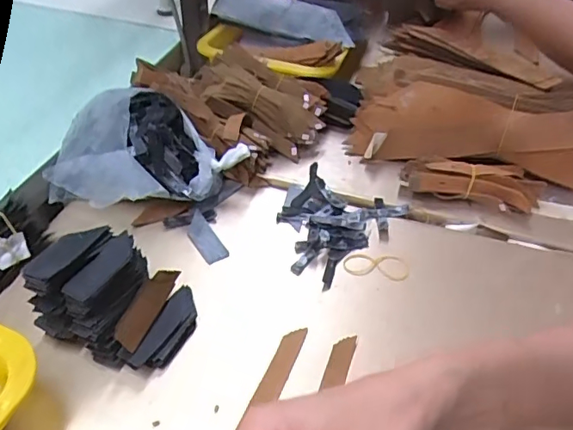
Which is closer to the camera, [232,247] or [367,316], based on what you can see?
[367,316]

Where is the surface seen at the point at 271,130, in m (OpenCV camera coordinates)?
(-0.017, -0.095, 0.576)

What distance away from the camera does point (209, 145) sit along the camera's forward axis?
1.709ft

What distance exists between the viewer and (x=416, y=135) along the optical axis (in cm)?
56.0

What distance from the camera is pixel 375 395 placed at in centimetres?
23.6

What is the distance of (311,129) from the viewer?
1.892 feet

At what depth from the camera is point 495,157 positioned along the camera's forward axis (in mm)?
549

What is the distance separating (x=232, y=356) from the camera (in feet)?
1.310

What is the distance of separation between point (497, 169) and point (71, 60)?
855 millimetres

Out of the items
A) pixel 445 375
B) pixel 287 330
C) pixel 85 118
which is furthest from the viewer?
pixel 85 118

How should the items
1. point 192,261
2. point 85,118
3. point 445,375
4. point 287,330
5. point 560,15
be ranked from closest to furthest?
point 445,375 < point 287,330 < point 192,261 < point 85,118 < point 560,15

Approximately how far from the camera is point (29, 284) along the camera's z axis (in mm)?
366

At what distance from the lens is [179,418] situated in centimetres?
35.9

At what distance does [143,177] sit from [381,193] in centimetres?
24.1

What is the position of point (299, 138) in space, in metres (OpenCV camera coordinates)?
(0.015, -0.085, 0.576)

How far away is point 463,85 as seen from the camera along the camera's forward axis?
57.3cm

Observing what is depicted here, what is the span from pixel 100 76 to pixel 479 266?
2.797 feet

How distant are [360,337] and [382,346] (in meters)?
0.019

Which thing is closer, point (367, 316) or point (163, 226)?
point (367, 316)

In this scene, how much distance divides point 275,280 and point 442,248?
165 millimetres

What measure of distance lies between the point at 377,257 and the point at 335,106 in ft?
0.712

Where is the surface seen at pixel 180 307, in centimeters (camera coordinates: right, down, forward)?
(-8.6, 7.5, 41.7)
